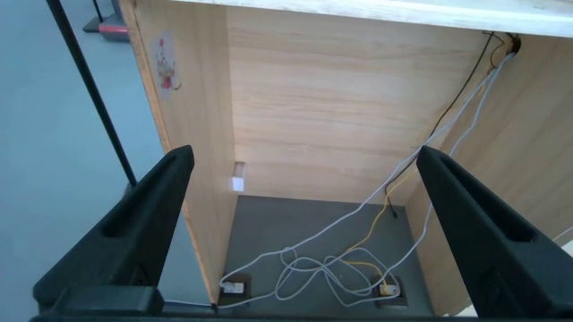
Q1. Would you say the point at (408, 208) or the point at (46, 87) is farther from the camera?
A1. point at (46, 87)

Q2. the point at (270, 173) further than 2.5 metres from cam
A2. No.

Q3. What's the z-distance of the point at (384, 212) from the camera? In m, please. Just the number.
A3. 1.30

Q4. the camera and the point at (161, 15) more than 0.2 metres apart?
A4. Yes.

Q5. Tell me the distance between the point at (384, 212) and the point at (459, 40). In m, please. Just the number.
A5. 0.73

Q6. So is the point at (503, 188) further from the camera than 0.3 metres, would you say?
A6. Yes.

